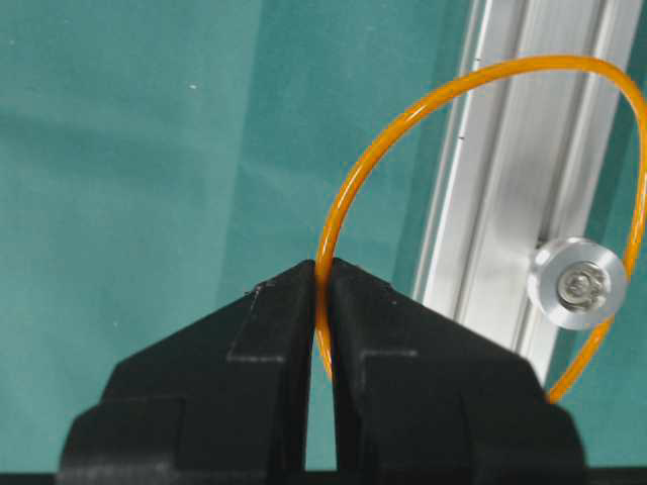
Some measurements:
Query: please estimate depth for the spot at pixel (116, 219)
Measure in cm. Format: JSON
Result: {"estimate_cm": 29.0}
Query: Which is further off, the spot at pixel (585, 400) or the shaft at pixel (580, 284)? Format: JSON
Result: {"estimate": "spot at pixel (585, 400)"}
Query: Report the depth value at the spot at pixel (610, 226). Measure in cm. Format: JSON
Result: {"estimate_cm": 29.6}
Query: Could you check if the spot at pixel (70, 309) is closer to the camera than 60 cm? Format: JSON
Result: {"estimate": true}
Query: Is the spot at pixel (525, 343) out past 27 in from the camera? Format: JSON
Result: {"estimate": false}
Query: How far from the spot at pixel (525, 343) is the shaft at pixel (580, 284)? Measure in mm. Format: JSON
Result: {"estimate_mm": 55}
